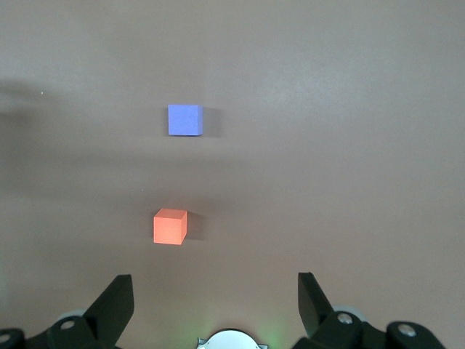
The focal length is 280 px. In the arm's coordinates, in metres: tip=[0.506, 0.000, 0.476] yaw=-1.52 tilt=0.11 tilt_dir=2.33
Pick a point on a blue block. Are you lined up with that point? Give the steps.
Blue block: pixel (184, 118)
Where the gripper would land: (245, 161)
Offset right in the image ≈ -0.118 m
Offset up in the image ≈ 0.097 m
Image right, in the arm's axes = (cos(yaw), sin(yaw)) = (cos(-1.52), sin(-1.52)) = (0.051, -0.999)
Image up, in the arm's axes = (-sin(yaw), cos(yaw)) = (0.999, 0.051)
Move = offset right × image right + offset up × image up = -0.118 × (0.051, -0.999) + 0.097 × (0.999, 0.051) = (0.091, 0.123) m
Goal = tip + move = (0.506, 0.000) + (0.091, 0.123) = (0.597, 0.123) m
Length of the move = √(0.091² + 0.123²) = 0.153 m
Lined up (within 0.02 m)? 0.153 ≥ 0.02, so no
